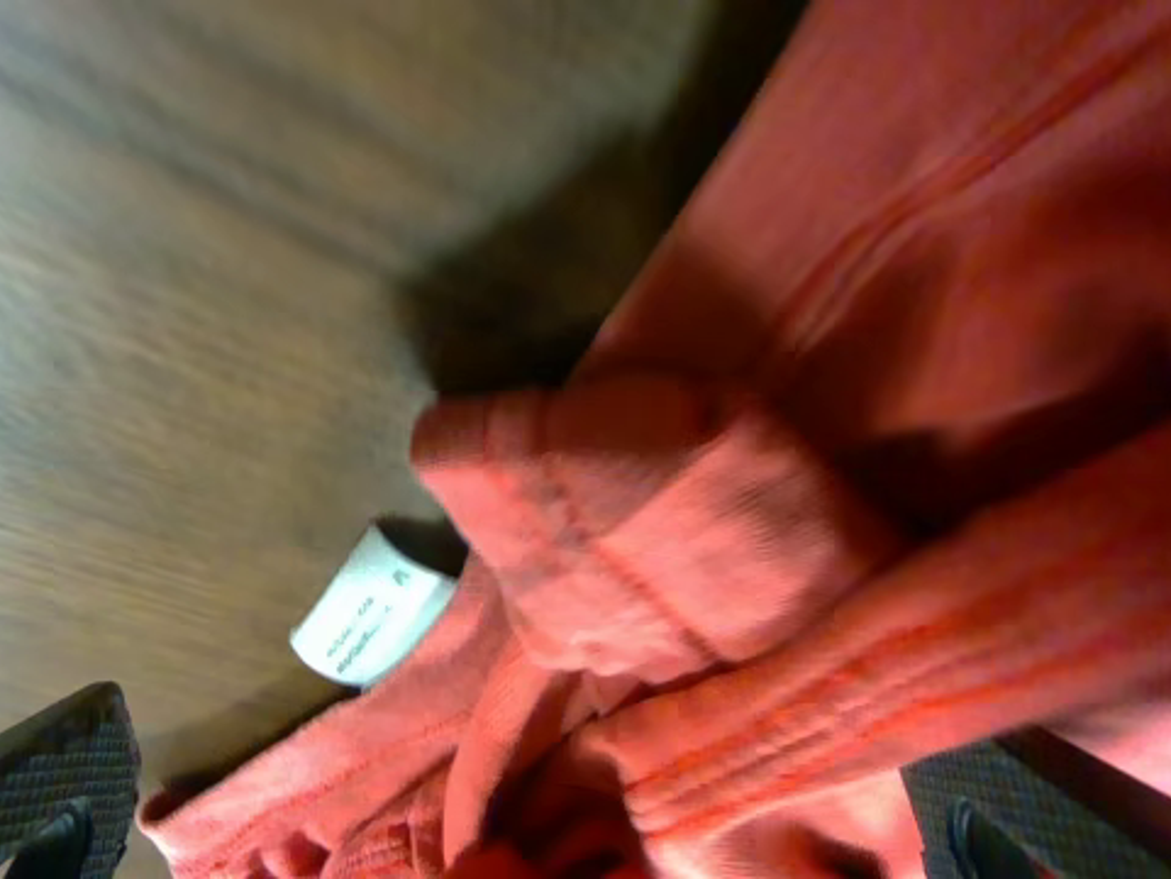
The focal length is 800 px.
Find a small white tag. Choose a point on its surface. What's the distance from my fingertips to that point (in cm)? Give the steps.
Where the fingertips would meet: pixel (518, 721), depth: about 9.5 cm
Small white tag: pixel (379, 609), depth: about 11.7 cm
Forward = object depth - fingertip depth = 11.7 - 9.5 = 2.2 cm
Right of the fingertips: about -2.1 cm
Down from the fingertips: about -0.9 cm
Distance = sqrt(forward^2 + right^2 + down^2) = sqrt(2.2^2 + (-2.1)^2 + (-0.9)^2) = 3.2 cm
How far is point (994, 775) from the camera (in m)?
0.08
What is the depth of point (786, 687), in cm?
9.4
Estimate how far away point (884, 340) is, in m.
0.08
